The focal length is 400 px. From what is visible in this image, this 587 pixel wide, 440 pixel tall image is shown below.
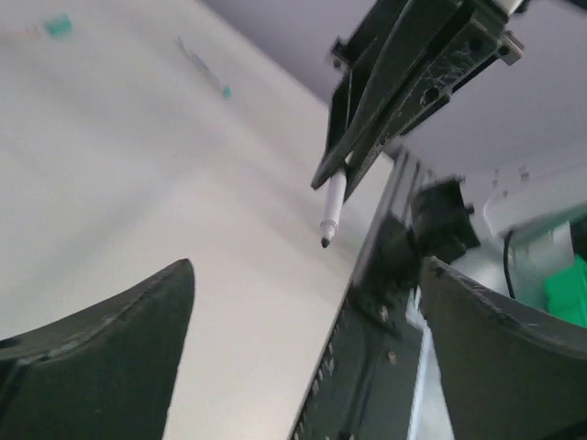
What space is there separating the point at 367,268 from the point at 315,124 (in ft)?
0.900

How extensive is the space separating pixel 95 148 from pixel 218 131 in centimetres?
15.9

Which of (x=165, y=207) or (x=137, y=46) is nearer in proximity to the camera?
(x=165, y=207)

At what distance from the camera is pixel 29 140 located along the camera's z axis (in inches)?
15.16

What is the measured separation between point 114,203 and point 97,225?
0.032 meters

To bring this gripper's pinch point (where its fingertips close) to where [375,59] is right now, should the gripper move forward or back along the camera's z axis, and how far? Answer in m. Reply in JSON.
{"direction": "forward", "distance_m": 0.081}

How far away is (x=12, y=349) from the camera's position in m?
0.072

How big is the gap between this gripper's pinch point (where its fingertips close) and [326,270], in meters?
0.341

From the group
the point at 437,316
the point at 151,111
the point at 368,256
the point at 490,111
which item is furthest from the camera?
the point at 490,111

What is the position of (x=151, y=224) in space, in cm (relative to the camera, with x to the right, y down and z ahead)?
(-14.1, 0.4, 40.1)

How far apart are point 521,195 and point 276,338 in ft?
0.956

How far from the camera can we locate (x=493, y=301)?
99 mm

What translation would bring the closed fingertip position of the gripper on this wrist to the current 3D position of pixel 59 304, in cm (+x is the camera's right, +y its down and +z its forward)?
(-19.1, 4.9, 17.0)

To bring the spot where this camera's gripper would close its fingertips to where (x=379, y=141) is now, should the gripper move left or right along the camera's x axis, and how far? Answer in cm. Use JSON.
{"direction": "right", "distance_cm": 4.3}

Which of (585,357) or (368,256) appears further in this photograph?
(368,256)

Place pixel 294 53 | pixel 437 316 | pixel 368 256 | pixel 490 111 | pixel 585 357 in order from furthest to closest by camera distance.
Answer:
pixel 294 53 → pixel 490 111 → pixel 368 256 → pixel 437 316 → pixel 585 357

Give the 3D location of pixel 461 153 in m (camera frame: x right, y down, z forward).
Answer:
(0.321, -0.127, 0.735)

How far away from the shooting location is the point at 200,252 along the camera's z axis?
41.0 centimetres

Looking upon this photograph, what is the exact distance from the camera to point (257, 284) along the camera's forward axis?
0.424 metres

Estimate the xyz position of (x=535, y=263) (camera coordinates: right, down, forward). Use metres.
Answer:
(0.500, 0.090, 0.786)

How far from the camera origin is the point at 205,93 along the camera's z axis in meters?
0.558

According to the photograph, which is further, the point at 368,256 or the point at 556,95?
the point at 556,95

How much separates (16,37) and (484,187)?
1.775ft

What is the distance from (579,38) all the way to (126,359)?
0.726m

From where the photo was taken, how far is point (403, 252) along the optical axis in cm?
49.9

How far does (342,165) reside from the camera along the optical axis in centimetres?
22.6

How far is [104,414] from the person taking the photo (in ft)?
0.284
